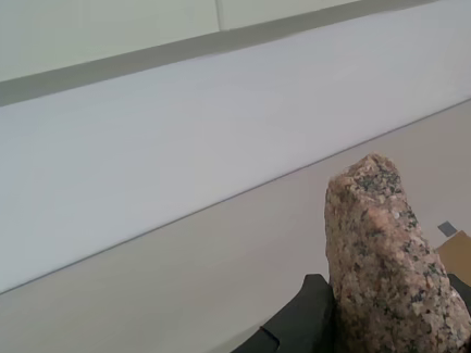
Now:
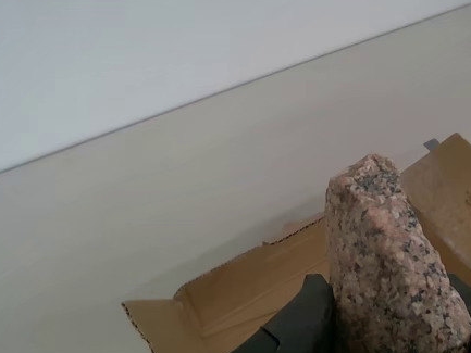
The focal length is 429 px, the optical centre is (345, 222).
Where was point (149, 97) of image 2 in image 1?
[204, 193]
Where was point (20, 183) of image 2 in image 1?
[99, 268]
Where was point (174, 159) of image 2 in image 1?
[224, 245]
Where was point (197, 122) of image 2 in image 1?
[242, 212]
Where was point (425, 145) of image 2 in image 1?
[440, 227]
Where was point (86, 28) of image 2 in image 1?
[162, 148]
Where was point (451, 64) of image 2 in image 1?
[461, 153]
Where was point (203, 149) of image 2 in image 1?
[248, 236]
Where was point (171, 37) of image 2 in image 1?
[225, 147]
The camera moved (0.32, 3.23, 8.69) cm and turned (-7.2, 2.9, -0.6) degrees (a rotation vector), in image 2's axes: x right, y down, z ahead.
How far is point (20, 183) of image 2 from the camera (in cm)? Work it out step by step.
Same point in image 1: (99, 268)
Lens distortion: too large to triangulate
Depth ≈ 48.5 cm
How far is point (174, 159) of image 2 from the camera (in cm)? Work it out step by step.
Same point in image 1: (224, 245)
Lens distortion: small
Corrected for the turn = (224, 245) rotated by (7.2, -2.9, 0.6) degrees = (200, 190)
Shift in y = 190 − 159 = 31 px
Pixels from centre = 190 − 222 = -32 px
Depth = (focal length × move down − pixels from centre × move ahead) / shift = (429 × 3.23 − (-32) × 8.69) / 31 = (1385.67 − (-278.08)) / 31 = 1663.75 / 31 = 53.7 cm
